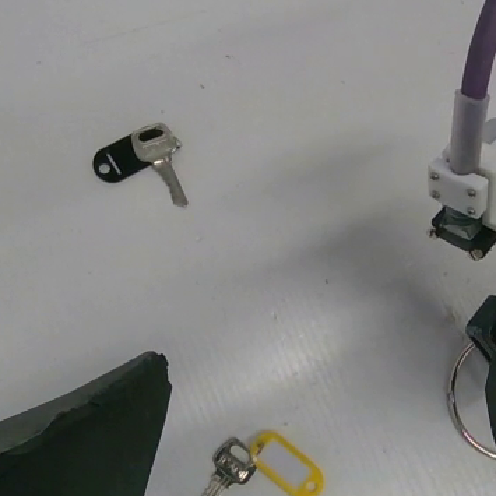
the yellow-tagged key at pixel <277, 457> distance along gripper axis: 1.9 inches
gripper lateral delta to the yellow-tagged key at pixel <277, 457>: 1.2 inches to the left
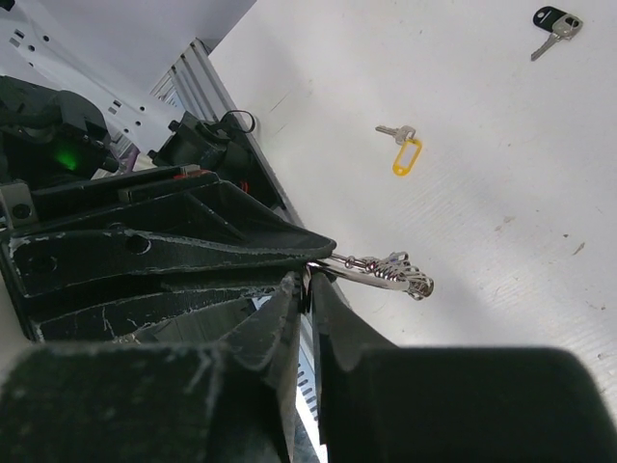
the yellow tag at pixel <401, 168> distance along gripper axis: 10.8 inches
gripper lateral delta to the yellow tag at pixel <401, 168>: 4.5 inches to the right
